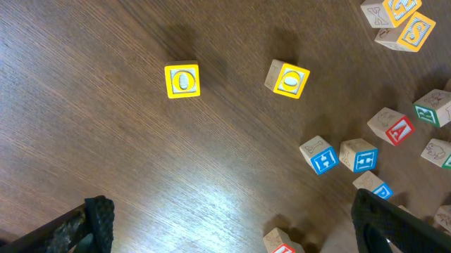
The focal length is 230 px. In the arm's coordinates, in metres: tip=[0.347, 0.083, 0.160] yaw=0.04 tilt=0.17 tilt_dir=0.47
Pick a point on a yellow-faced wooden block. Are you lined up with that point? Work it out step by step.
Yellow-faced wooden block: pixel (180, 70)
Spot straight below the gripper: (201, 99)
Error right in the image ≈ -0.020 m
Error up in the image ≈ 0.037 m
Image right, in the arm's axes = (cos(yaw), sin(yaw)) = (cos(0.04), sin(0.04)) = (0.999, 0.040)
Image up, in the arm's axes = (-sin(yaw), cos(yaw)) = (-0.040, 0.999)
Move = error right × image right + error up × image up = -0.020 × (0.999, 0.040) + 0.037 × (-0.040, 0.999) = (-0.021, 0.036) m
Goal = tip + move = (0.347, 0.083) + (-0.021, 0.036) = (0.326, 0.119) m
Length of the move = √((-0.021)² + 0.036²) = 0.042 m
Lined up (within 0.02 m)? 0.042 ≥ 0.02, so no
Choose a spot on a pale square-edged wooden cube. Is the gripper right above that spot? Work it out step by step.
Pale square-edged wooden cube: pixel (390, 125)
Spot straight below the gripper: (201, 99)
Error right in the image ≈ 0.221 m
Error up in the image ≈ -0.032 m
Image right, in the arm's axes = (cos(yaw), sin(yaw)) = (cos(0.04), sin(0.04)) = (0.999, 0.040)
Image up, in the arm's axes = (-sin(yaw), cos(yaw)) = (-0.040, 0.999)
Move = error right × image right + error up × image up = 0.221 × (0.999, 0.040) + (-0.032) × (-0.040, 0.999) = (0.222, -0.023) m
Goal = tip + move = (0.347, 0.083) + (0.222, -0.023) = (0.569, 0.060) m
Length of the move = √(0.222² + (-0.023)²) = 0.223 m
Lined up (within 0.02 m)? 0.223 ≥ 0.02, so no
